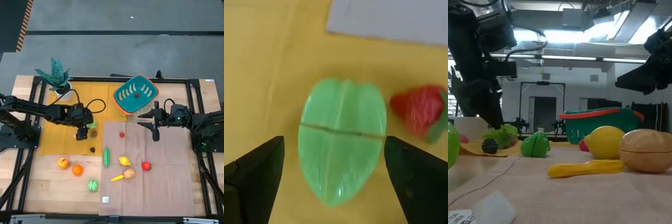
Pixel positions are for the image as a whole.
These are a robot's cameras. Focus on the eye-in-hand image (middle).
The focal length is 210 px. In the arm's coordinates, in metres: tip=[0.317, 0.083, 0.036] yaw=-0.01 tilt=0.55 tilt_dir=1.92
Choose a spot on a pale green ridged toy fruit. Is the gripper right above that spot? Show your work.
Pale green ridged toy fruit: at (342, 146)
Where the gripper would land: (336, 147)
Gap right in the picture ≈ 0.003 m
Gap up in the picture ≈ 0.001 m
Picture right, in the arm's axes = (cos(yaw), sin(yaw)) = (cos(-0.01), sin(-0.01)) = (1.000, -0.010)
Picture up, in the arm's axes = (-sin(yaw), cos(yaw)) = (0.010, 1.000)
Move = gap right × picture right + gap up × picture up = 0.003 × (1.000, -0.010) + 0.001 × (0.010, 1.000) = (0.003, 0.001) m
New position = tip + move = (0.317, 0.083) + (0.003, 0.001) = (0.320, 0.084) m
Distance to move = √(0.003² + 0.001²) = 0.003 m
Lined up (within 0.02 m)? 0.003 < 0.02, so yes
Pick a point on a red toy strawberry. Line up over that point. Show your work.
Red toy strawberry: at (422, 112)
Where the gripper would land: (336, 147)
Gap right in the picture ≈ 0.047 m
Gap up in the picture ≈ 0.019 m
Picture right, in the arm's axes = (cos(yaw), sin(yaw)) = (cos(-0.01), sin(-0.01)) = (1.000, -0.010)
Picture up, in the arm's axes = (-sin(yaw), cos(yaw)) = (0.010, 1.000)
Move = gap right × picture right + gap up × picture up = 0.047 × (1.000, -0.010) + 0.019 × (0.010, 1.000) = (0.047, 0.019) m
New position = tip + move = (0.317, 0.083) + (0.047, 0.019) = (0.364, 0.102) m
Distance to move = √(0.047² + 0.019²) = 0.051 m
Lined up already (within 0.02 m)? 0.051 ≥ 0.02, so no
